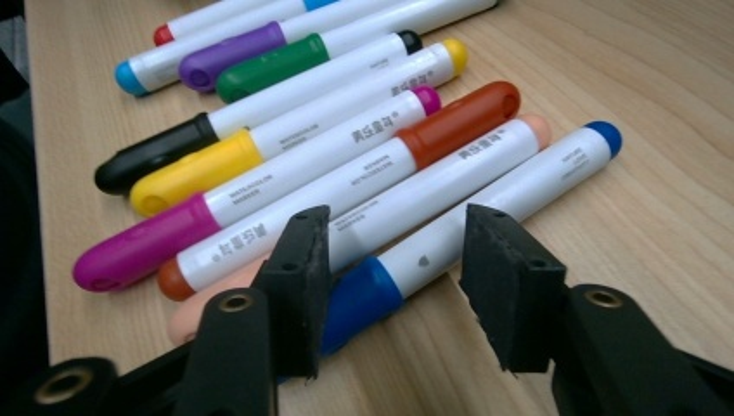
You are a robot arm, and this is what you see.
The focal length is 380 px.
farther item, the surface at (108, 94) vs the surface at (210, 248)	the surface at (108, 94)
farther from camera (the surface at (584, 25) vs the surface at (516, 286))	the surface at (584, 25)
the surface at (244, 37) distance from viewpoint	159 mm
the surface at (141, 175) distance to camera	136 mm
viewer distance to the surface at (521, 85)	151 mm
